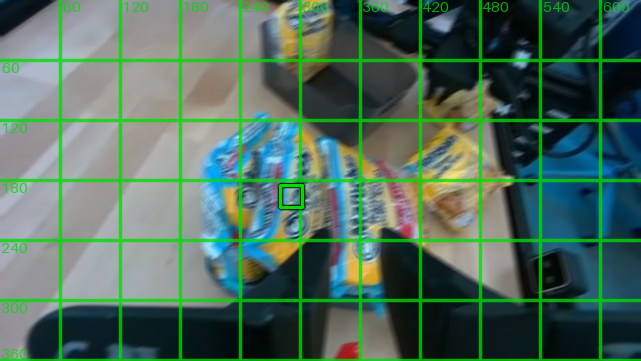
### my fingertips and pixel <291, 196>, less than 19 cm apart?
Yes

